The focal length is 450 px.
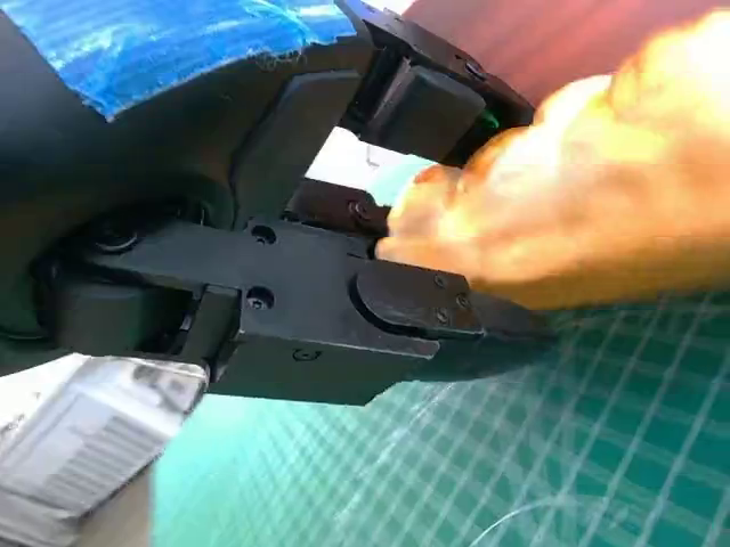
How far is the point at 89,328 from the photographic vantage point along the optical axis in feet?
0.203

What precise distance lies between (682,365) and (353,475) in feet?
0.375

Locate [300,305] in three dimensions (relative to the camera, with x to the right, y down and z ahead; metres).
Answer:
(-0.010, 0.005, 0.072)

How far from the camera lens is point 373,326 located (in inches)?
3.03

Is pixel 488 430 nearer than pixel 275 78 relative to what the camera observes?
No

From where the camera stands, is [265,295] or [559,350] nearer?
[265,295]

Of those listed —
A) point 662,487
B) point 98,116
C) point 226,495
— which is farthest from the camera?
point 226,495

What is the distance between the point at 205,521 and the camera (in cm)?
23.3

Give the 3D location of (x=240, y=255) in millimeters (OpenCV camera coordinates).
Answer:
(-19, -3, 70)

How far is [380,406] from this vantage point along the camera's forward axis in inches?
7.12

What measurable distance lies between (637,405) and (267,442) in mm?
186

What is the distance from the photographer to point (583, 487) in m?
0.101

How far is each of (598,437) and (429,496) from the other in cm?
5.3

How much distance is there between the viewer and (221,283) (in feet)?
0.215

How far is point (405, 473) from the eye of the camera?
14.7 centimetres

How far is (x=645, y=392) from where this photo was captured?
104 mm

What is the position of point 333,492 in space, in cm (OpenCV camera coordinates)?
(-1.1, 8.2, 16.8)

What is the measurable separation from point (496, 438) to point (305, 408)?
12.3 cm

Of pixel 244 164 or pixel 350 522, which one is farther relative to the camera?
pixel 350 522

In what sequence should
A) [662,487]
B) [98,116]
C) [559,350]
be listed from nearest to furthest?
[98,116] → [662,487] → [559,350]

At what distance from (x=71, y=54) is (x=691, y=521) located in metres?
0.123

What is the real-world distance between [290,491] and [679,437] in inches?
5.90

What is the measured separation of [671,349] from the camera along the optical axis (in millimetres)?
106
